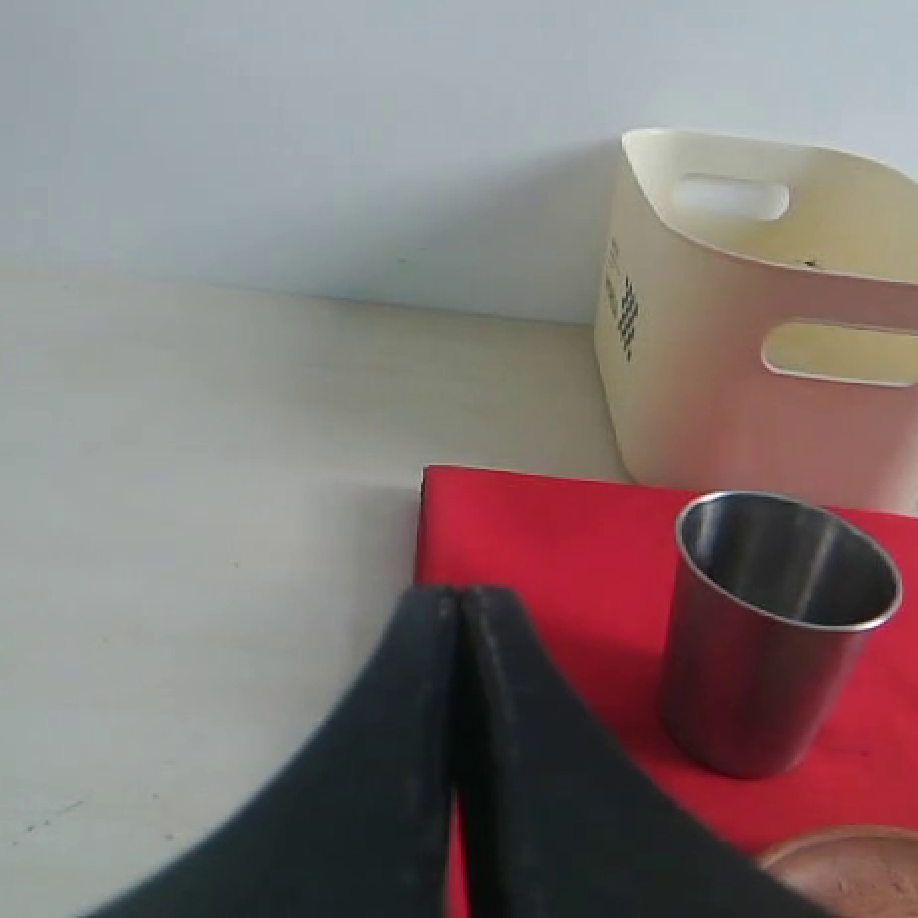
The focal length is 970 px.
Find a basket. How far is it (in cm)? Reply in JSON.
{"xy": [803, 316], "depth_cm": 43.4}
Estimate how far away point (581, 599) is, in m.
0.40
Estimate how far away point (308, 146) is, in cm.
63.1
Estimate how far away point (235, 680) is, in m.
0.37
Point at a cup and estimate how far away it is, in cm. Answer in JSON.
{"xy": [785, 589], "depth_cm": 36.0}
